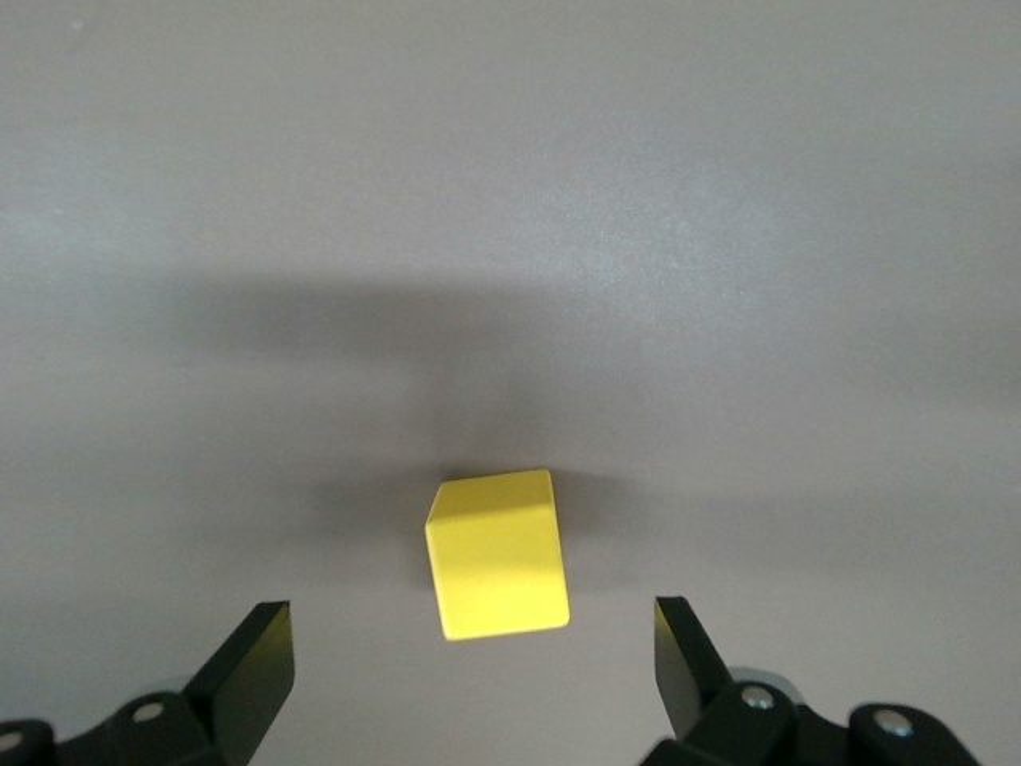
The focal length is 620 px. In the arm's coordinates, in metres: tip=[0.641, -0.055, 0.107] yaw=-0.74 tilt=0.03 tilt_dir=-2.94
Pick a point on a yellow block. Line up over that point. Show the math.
Yellow block: pixel (490, 525)
Spot straight below the gripper: (486, 523)
Error right in the picture ≈ 0.001 m
Error up in the picture ≈ -0.001 m
Picture right, in the arm's axes = (cos(yaw), sin(yaw)) = (cos(-0.74), sin(-0.74)) = (0.738, -0.674)
Picture up, in the arm's axes = (-sin(yaw), cos(yaw)) = (0.674, 0.738)
Move = error right · picture right + error up · picture up = 0.001 · (0.738, -0.674) + (-0.001) · (0.674, 0.738) = (0.000, -0.001) m
Goal = tip + move = (0.641, -0.055) + (0.000, -0.001) = (0.641, -0.056) m
Distance to move = √(0.000² + (-0.001)²) = 0.001 m
Lined up to begin with (within 0.02 m)? 0.001 < 0.02, so yes
